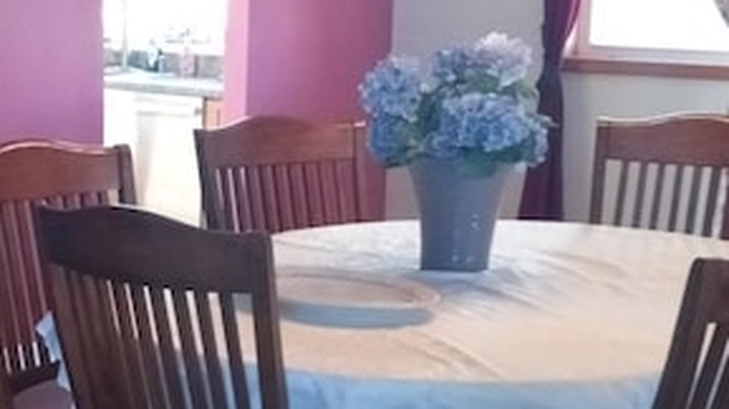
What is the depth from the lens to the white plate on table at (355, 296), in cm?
320.2
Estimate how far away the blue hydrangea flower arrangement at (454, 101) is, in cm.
321.5
